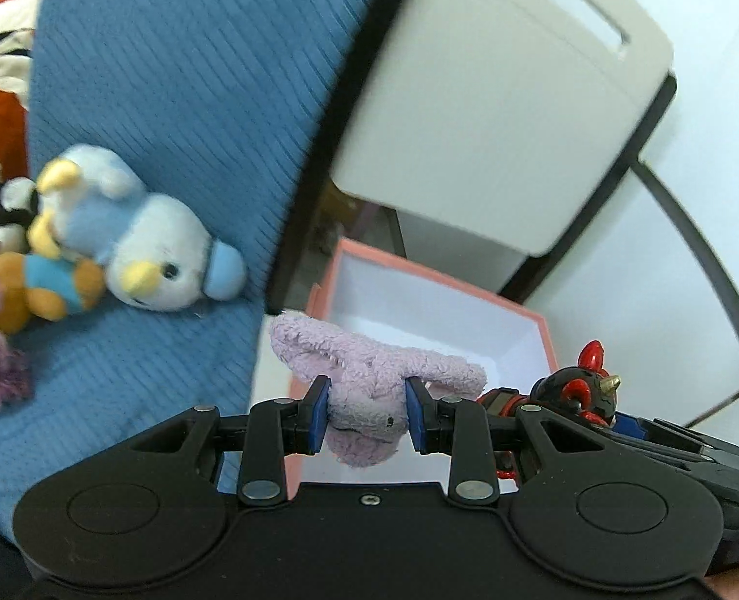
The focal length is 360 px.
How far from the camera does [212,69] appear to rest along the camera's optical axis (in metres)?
0.263

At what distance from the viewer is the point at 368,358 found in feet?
0.480

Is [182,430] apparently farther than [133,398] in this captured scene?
No

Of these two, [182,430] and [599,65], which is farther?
[599,65]

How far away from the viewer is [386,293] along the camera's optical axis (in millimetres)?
478

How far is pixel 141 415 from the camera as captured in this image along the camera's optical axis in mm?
325

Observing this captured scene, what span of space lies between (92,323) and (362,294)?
354 mm

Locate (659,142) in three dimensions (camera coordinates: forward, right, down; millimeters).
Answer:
(372, 420, -231)

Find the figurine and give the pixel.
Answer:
[581, 384]

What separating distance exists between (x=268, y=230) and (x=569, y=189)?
380 millimetres

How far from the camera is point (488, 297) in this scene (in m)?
0.483

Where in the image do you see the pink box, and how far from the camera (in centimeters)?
(542,326), 49.5 centimeters

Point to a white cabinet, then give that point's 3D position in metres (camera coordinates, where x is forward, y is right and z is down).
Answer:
(493,126), at (0.343, 0.130, -0.183)

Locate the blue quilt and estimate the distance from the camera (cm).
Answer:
(177, 97), 27.7 cm

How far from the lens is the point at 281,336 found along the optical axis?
156 mm

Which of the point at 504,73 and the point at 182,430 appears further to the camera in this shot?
the point at 504,73

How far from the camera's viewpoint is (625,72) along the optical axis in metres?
0.289

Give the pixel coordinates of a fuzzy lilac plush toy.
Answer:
(372,374)

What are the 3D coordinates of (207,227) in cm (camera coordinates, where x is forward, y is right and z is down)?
(39.0, -18.6, -8.3)

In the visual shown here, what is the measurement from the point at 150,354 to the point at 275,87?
1.038 ft

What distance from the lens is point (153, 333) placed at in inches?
15.25

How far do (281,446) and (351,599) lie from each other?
0.148 feet
